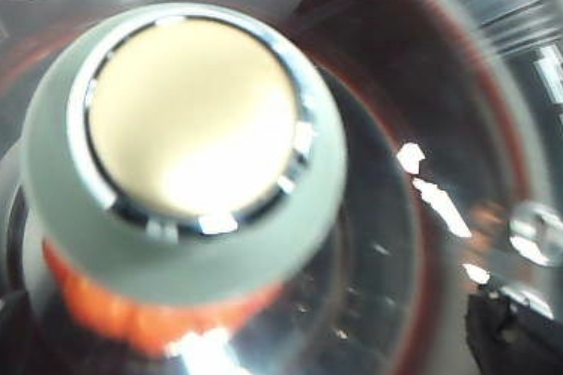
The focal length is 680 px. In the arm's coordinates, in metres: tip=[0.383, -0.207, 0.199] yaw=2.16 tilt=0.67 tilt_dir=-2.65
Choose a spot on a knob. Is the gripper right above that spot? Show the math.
Knob: at (185, 150)
Going straight down, the gripper lands at: (246, 320)
Gap right in the image ≈ -0.013 m
Gap up in the image ≈ 0.031 m
Image right, in the arm's axes = (cos(yaw), sin(yaw)) = (cos(2.16), sin(2.16)) = (-0.556, 0.831)
Image up, in the arm's axes = (-sin(yaw), cos(yaw)) = (-0.831, -0.556)
Move = gap right × image right + gap up × image up = -0.013 × (-0.556, 0.831) + 0.031 × (-0.831, -0.556) = (-0.019, -0.028) m
New position = tip + move = (0.383, -0.207) + (-0.019, -0.028) = (0.364, -0.235) m
Distance to move = √((-0.019)² + (-0.028)²) = 0.034 m
Lined up (within 0.02 m)? 0.034 ≥ 0.02, so no
